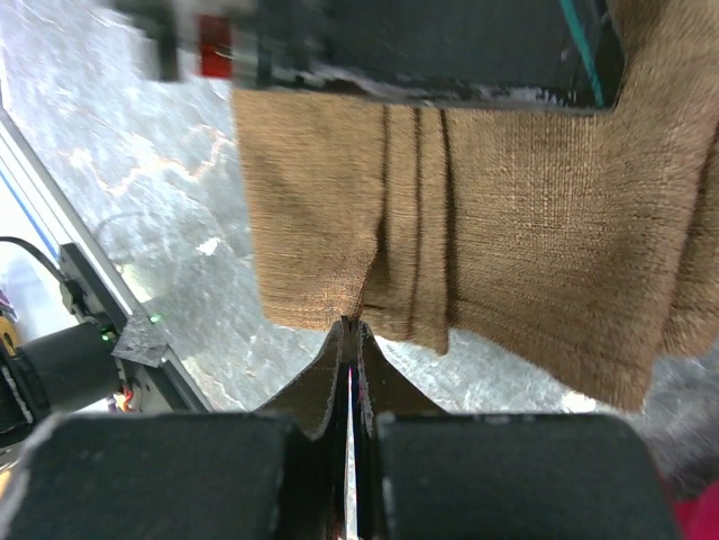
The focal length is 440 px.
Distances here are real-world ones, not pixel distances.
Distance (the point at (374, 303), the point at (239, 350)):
12.5 centimetres
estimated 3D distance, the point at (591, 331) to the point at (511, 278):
2.8 centimetres
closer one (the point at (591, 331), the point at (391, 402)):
the point at (391, 402)
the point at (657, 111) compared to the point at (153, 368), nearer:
the point at (657, 111)
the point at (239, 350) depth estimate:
25.2 centimetres
